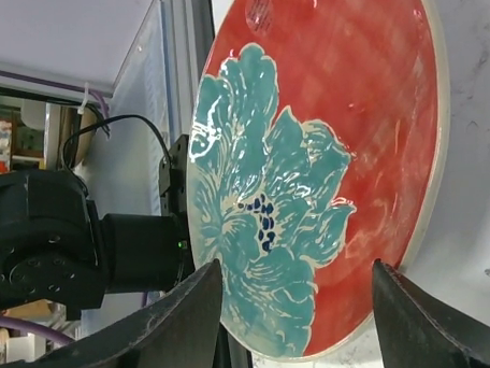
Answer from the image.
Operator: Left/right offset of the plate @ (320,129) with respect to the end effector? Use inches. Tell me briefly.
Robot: 0.5 inches to the right or so.
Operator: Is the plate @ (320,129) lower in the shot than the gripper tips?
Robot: No.
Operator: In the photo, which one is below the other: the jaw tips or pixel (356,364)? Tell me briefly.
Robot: Pixel (356,364) appears below the jaw tips in the photo.
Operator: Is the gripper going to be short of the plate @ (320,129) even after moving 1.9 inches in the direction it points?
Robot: Yes
